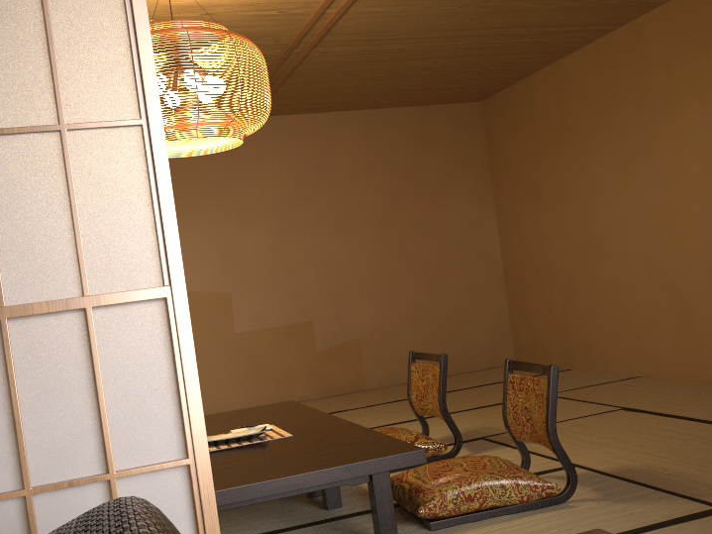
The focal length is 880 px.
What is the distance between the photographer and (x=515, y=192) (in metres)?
7.91

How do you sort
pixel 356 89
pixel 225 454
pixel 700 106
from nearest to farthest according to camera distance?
pixel 225 454 → pixel 700 106 → pixel 356 89

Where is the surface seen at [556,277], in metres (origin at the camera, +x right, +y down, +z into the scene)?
(1.69, 0.09, 7.42)

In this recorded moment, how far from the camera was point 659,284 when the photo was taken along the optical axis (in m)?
6.13

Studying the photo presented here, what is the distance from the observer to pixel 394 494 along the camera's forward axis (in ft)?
11.8

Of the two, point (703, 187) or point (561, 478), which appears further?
point (703, 187)

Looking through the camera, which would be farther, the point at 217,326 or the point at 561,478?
the point at 217,326

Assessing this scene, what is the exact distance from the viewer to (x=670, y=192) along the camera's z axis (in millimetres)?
5901

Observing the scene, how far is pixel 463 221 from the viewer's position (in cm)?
821

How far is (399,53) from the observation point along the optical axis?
20.1ft

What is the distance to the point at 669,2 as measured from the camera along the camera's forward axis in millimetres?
5709

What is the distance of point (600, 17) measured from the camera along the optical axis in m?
5.89

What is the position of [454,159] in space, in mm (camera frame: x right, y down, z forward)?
(913, -1003, 8209)

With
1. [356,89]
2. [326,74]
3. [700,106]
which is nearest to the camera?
[700,106]

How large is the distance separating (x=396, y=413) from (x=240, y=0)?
3.06 metres

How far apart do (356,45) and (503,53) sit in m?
1.32

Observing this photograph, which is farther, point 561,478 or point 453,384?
point 453,384

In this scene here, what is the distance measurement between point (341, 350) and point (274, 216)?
4.31 ft

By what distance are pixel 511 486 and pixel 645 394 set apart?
2625 millimetres

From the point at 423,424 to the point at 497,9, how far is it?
2.54 m

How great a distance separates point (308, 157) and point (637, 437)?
14.0ft

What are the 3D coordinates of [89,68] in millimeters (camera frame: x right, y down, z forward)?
(-631, -469, 2108)

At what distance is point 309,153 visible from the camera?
779 centimetres
